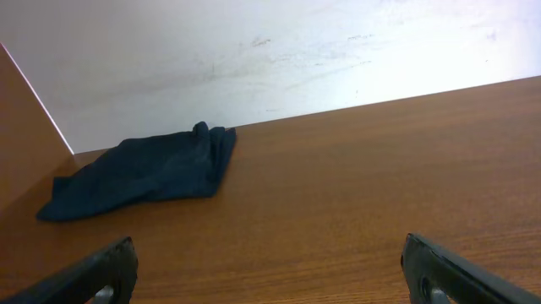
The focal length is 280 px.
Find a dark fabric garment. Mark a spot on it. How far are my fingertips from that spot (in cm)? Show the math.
Where the fingertips would meet: at (269, 249), depth ~ 9.5 cm
Dark fabric garment: at (167, 167), depth ~ 46.8 cm
Ahead = object depth - fingertip depth = 46.8 - 9.5 = 37.3 cm
Right of the fingertips ~ -17.7 cm
Down from the fingertips ~ -0.8 cm
Total distance = sqrt(ahead**2 + right**2 + down**2) = sqrt(37.3**2 + (-17.7)**2 + (-0.8)**2) = 41.3 cm
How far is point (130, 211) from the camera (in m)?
0.434
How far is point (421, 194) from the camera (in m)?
0.344
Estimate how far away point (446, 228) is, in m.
0.293
